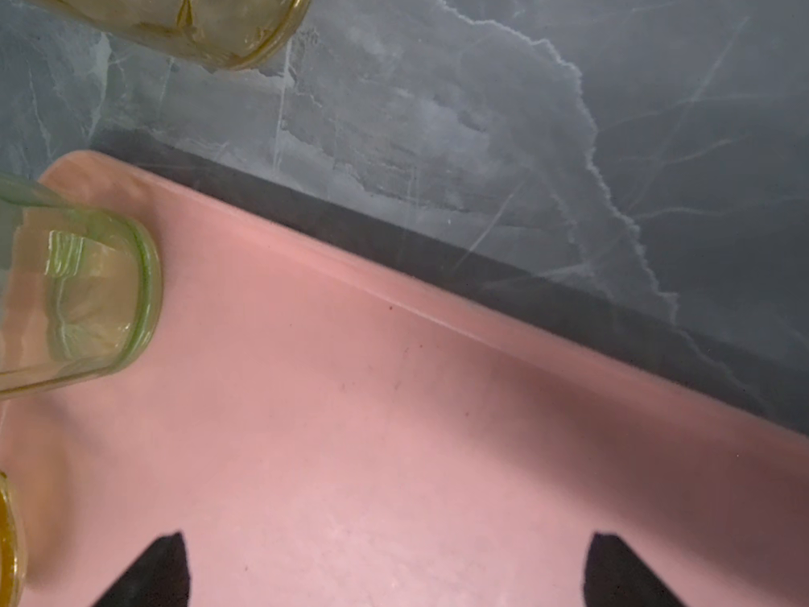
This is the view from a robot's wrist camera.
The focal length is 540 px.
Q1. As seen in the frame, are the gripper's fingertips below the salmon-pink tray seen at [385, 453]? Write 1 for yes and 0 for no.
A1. 1

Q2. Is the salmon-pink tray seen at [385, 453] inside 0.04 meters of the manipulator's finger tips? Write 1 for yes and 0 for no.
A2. 0

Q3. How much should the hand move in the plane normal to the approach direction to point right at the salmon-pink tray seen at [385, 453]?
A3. 0.003 meters to the right and 0.033 meters down

